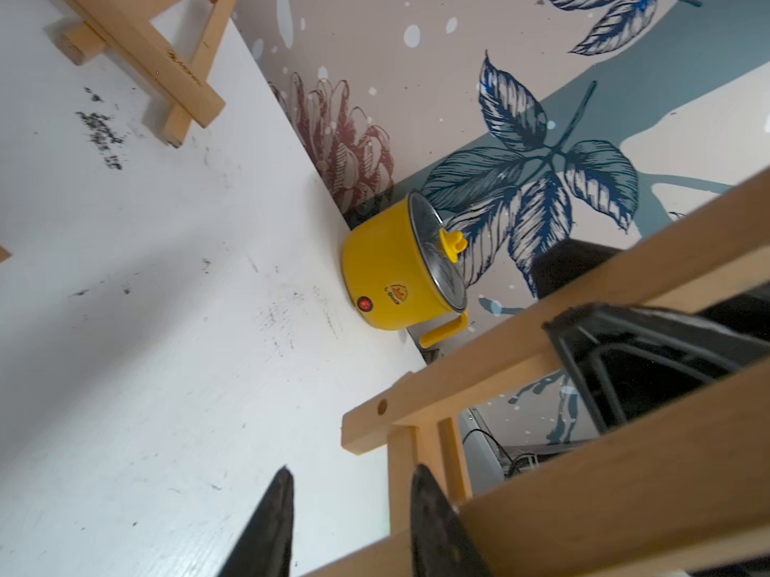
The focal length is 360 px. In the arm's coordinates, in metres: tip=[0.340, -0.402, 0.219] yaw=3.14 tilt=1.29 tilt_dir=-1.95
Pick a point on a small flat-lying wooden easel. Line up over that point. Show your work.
Small flat-lying wooden easel: pixel (116, 15)
Where the gripper would land: (62, 523)
Offset right in the picture ≈ -0.110 m (measured parallel to the ground, though from here the point appears right of the landing spot)
Offset up in the picture ≈ 0.313 m
Picture right, in the arm's axes = (cos(yaw), sin(yaw)) = (cos(3.14), sin(3.14)) = (-1.000, 0.002)
Picture up, in the arm's axes = (-sin(yaw), cos(yaw)) = (-0.002, -1.000)
Move = offset right × picture right + offset up × picture up = -0.110 × (-1.000, 0.002) + 0.313 × (-0.002, -1.000) = (0.109, -0.313) m
Goal = tip + move = (0.340, -0.402) + (0.109, -0.313) = (0.449, -0.715) m
Distance to move = √(0.109² + (-0.313)²) = 0.331 m
Lined up to begin with (within 0.02 m)? 0.331 ≥ 0.02, so no
